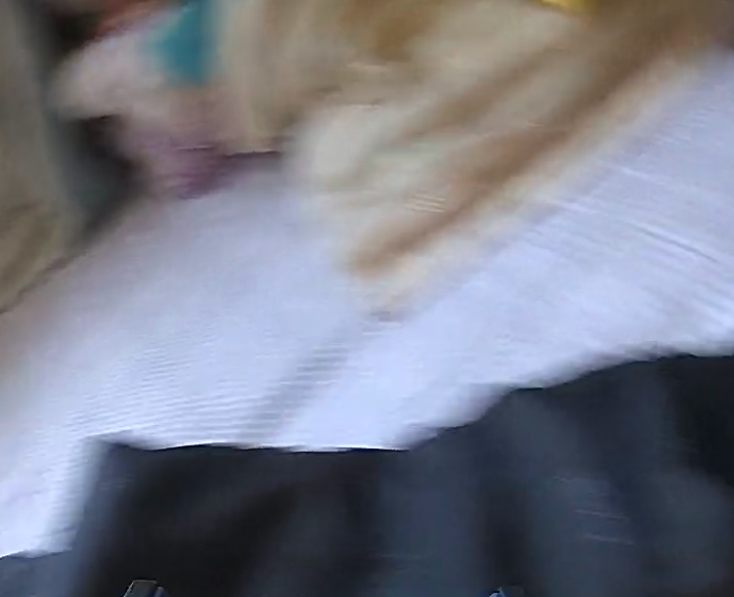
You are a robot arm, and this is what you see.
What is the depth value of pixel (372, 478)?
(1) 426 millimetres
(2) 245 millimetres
(2) 245 millimetres
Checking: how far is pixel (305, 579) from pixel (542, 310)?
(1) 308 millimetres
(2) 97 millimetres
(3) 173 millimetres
(3) 173 millimetres
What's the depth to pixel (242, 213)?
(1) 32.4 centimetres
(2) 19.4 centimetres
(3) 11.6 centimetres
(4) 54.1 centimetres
(4) 54.1 centimetres
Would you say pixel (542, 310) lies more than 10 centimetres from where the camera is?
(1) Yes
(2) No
(1) Yes
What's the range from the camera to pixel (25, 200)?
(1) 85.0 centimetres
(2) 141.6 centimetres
(1) 85.0 centimetres
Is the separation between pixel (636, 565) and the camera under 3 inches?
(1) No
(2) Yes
(1) No
